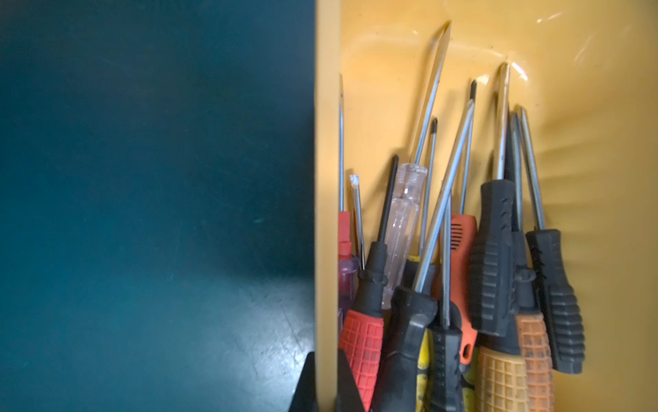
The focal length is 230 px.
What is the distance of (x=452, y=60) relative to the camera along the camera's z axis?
0.13 meters

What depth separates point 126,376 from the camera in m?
0.13

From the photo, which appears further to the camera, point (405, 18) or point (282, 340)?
point (282, 340)

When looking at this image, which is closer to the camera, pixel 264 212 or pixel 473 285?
pixel 473 285

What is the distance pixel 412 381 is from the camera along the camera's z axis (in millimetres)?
101

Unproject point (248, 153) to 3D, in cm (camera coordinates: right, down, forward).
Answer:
(-4.5, -2.9, 12.9)

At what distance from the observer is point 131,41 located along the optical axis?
0.12 m

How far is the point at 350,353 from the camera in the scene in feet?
0.32

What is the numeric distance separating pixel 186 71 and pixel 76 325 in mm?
144

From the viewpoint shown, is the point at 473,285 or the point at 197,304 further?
the point at 197,304

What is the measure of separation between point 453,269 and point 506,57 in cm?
11.2

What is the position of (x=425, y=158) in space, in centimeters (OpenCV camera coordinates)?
(5.5, -2.6, 13.0)

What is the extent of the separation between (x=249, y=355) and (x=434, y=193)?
142 mm

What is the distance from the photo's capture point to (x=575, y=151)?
11.9cm

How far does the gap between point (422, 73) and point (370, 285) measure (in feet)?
0.36

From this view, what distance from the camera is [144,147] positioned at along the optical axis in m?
0.12

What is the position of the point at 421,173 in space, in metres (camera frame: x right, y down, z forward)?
(0.050, -0.017, 0.122)

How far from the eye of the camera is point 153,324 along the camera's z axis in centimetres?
13.2

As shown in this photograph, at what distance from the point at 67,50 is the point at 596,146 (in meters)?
0.27

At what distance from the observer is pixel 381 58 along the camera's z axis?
0.12 meters

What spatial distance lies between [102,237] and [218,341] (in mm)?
84
